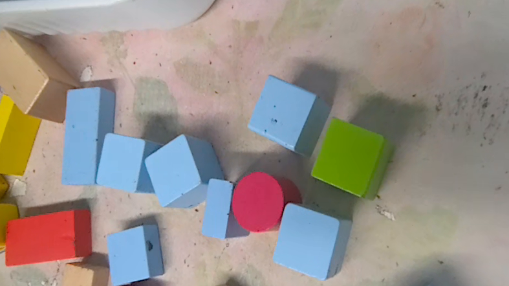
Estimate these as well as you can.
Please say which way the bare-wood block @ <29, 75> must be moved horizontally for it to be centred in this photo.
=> right
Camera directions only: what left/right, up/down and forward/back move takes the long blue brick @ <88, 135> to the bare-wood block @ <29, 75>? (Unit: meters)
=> left by 0.041 m, then up by 0.038 m, then forward by 0.003 m
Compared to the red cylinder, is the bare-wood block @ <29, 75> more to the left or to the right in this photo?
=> left
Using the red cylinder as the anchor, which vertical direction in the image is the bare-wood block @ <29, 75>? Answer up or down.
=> up
